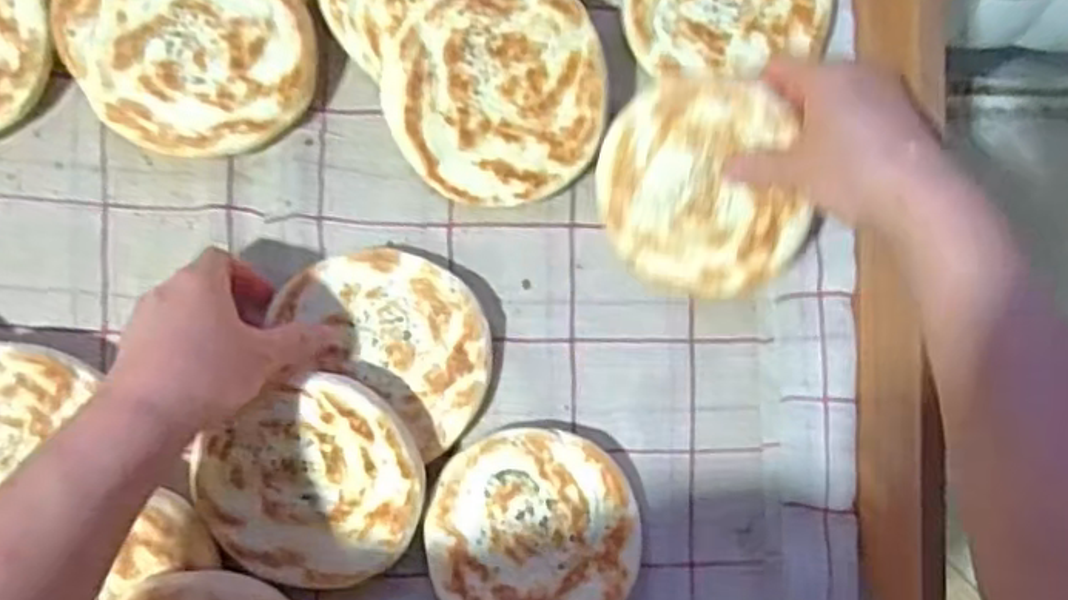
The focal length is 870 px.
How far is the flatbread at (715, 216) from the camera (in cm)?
48.7
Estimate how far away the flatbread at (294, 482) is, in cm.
47.0
